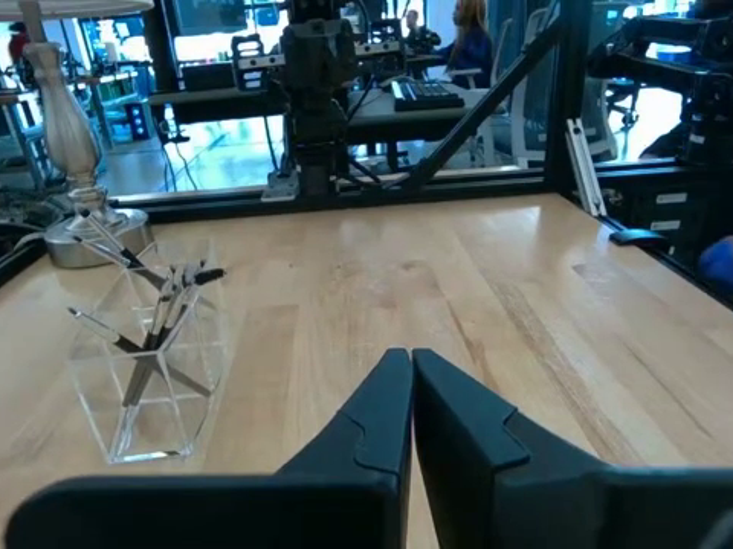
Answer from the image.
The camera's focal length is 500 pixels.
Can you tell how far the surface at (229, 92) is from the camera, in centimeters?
The surface at (229, 92) sits about 105.0 centimeters away.
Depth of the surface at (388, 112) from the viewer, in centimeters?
Roughly 112.8 centimeters.
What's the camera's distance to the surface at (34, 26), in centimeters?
Depth: 50.0 centimeters.
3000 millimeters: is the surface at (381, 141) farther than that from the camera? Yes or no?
no
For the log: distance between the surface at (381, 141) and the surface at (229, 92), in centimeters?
roughly 34.3 centimeters
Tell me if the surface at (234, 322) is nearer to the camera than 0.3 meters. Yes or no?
no
